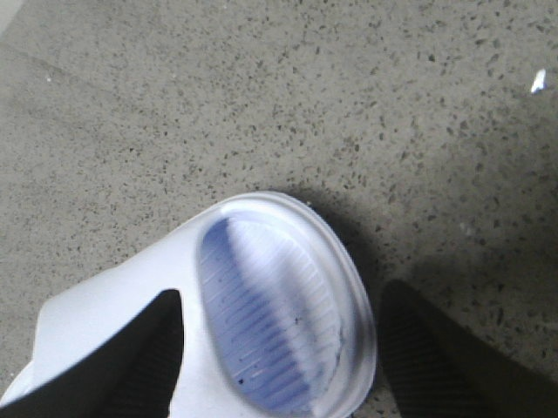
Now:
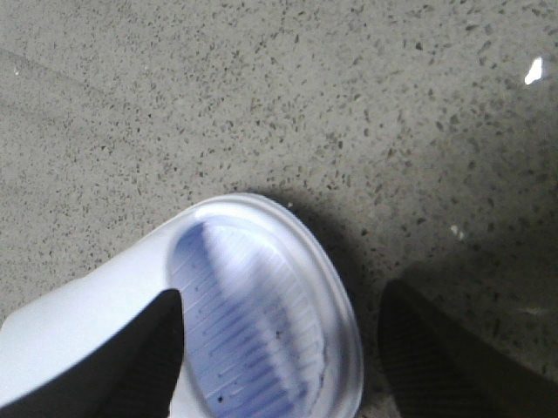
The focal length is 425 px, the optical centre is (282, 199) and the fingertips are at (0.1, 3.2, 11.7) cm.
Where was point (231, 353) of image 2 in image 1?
[252, 339]
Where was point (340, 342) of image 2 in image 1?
[355, 326]
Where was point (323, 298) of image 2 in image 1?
[340, 286]
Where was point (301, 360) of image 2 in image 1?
[318, 344]
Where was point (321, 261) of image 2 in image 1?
[339, 253]
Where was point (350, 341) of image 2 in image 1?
[365, 326]
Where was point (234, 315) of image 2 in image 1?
[255, 304]
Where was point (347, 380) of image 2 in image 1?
[361, 361]
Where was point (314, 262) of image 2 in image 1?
[332, 253]
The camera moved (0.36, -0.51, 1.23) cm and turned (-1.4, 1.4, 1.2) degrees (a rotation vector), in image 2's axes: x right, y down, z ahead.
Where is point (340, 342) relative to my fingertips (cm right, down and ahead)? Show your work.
Match in image 1: (355, 326)
Lens distortion: small
Without the rotation = (355, 326) rotated by (1.4, -1.4, -1.2) degrees = (346, 313)
Parallax in y = 313 - 342 = -29 px
Pixels from centre = 313 - 199 = 114 px
Depth = (focal length * move down - pixels from centre * move ahead) / parallax = (425 * (-0.51) - 114 * 1.23) / (-29) = (-216.75 - 140.22) / (-29) = -356.97 / (-29) = 12.3 cm
Right of the camera = (x - centre x) * depth / focal length = (340 - 282) * 12.3 / 425 = 1.7 cm
Down from the camera = (y - centre y) * depth / focal length = (342 - 199) * 12.3 / 425 = 4.1 cm
From the fingertips = (right, down, depth) - fingertips = (1.7, 4.1, 12.3) - (0.1, 3.2, 11.7) = (1.6, 0.9, 0.6) cm
Is that point where the fingertips would close? maybe
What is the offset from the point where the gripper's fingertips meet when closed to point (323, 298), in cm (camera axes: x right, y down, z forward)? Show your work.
Match in image 1: (340, 286)
Lens distortion: small
Without the rotation = (340, 286) rotated by (1.4, -1.4, -1.2) degrees = (331, 274)
Parallax in y = 274 - 298 = -24 px
Pixels from centre = 274 - 199 = 75 px
Depth = (focal length * move down - pixels from centre * move ahead) / parallax = (425 * (-0.51) - 75 * 1.23) / (-24) = (-216.75 - 92.25) / (-24) = -309 / (-24) = 12.9 cm
Right of the camera = (x - centre x) * depth / focal length = (323 - 282) * 12.9 / 425 = 1.2 cm
Down from the camera = (y - centre y) * depth / focal length = (298 - 199) * 12.9 / 425 = 3.0 cm
From the fingertips = (right, down, depth) - fingertips = (1.2, 3.0, 12.9) - (0.1, 3.2, 11.7) = (1.1, -0.2, 1.2) cm
Is that point where the fingertips would close? maybe
